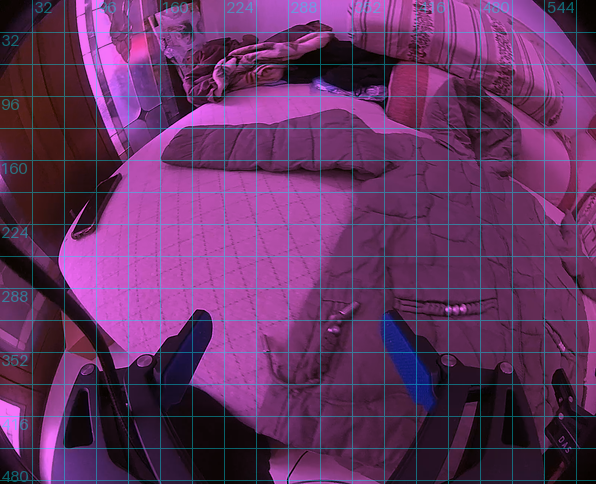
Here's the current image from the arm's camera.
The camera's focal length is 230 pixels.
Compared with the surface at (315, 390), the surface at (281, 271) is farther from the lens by 9 centimeters.
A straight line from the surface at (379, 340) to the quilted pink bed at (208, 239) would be 22 centimeters long.
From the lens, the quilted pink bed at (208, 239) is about 26 centimeters away.
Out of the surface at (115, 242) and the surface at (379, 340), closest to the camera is the surface at (379, 340).
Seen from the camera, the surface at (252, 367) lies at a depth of 18 centimeters.
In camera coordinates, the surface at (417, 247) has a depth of 23 centimeters.
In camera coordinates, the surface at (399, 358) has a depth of 8 centimeters.
